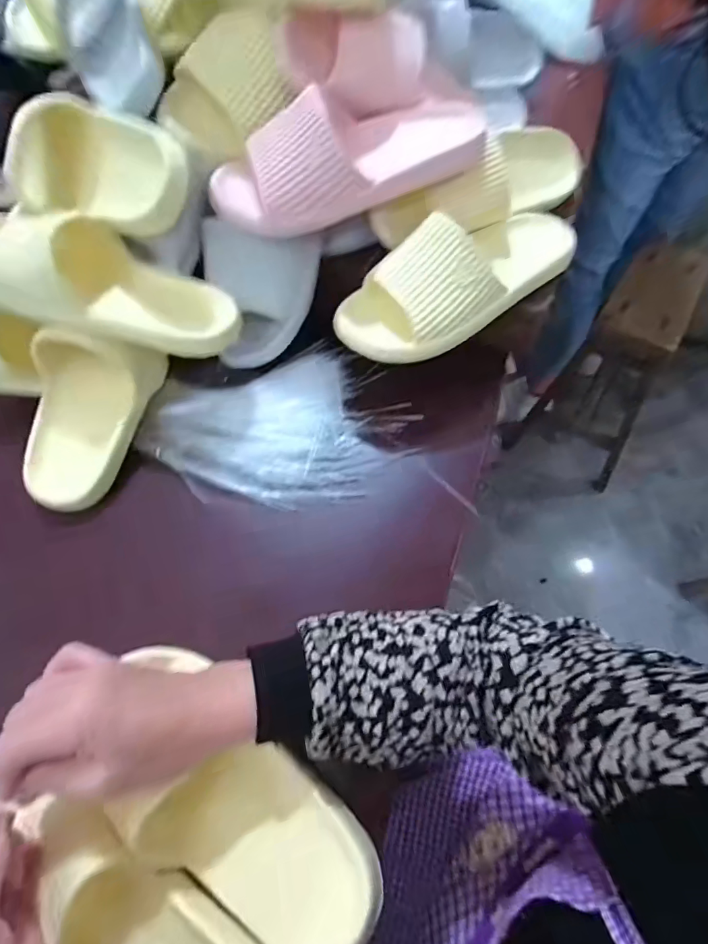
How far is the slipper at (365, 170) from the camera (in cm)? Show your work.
Opposite edges: (214, 209), (473, 102)
Actual size across the view ≈ 26.3 cm
Size in the image = √((473 − 214)² + (209 − 102)²) = 280 px
Focal length ≈ 470 px
Depth = focal length × actual size / size in the image = 470 × 26.3 / 280 = 44.1 cm
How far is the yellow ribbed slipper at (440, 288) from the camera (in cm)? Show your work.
Opposite edges: (357, 354), (553, 214)
Actual size across the view ≈ 23.3 cm
Size in the image = √((553 − 357)² + (354 − 214)²) = 241 px
Depth = focal length × actual size / size in the image = 470 × 23.3 / 241 = 45.4 cm
